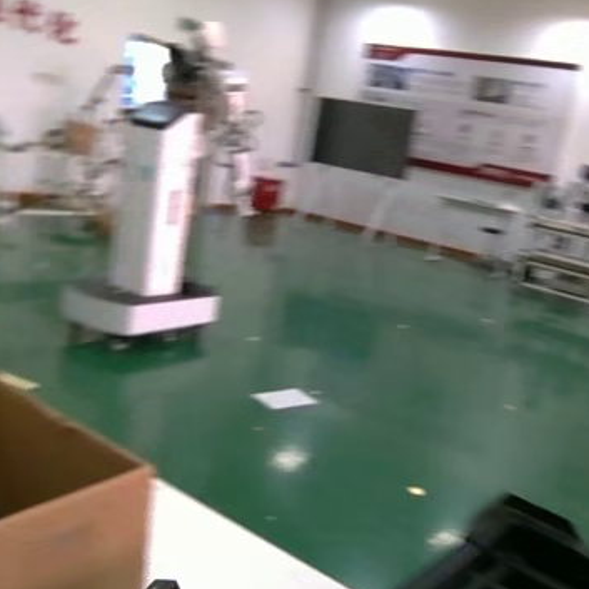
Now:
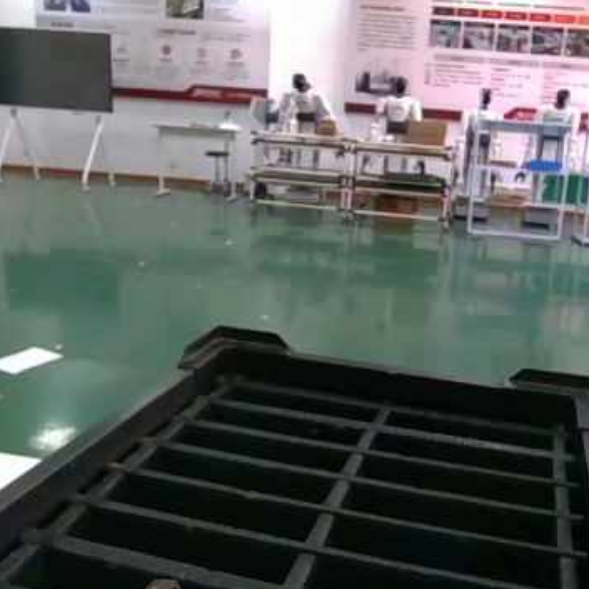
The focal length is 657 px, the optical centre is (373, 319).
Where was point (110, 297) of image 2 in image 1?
[368, 353]
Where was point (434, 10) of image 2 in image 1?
out of view
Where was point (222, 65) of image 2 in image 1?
[514, 148]
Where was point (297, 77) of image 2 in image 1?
[588, 168]
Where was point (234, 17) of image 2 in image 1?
[535, 104]
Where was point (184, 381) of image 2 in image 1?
[463, 550]
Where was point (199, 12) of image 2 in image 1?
[502, 97]
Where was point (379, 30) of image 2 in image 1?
out of view
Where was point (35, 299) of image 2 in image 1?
[304, 341]
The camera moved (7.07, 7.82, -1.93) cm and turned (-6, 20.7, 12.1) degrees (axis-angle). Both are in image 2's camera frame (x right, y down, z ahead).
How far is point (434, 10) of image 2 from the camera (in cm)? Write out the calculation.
Match in image 1: out of view, so can't triangulate
Depth ≈ 605.2 cm
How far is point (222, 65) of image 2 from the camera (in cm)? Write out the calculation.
Match in image 1: (514, 148)
Lens distortion: small
Corrected for the turn = (514, 148) rotated by (6, -20.7, -12.1) degrees = (228, 71)
Shift in x = 228 − 222 = 6 px, too small to triangulate
Depth ≈ 640.4 cm
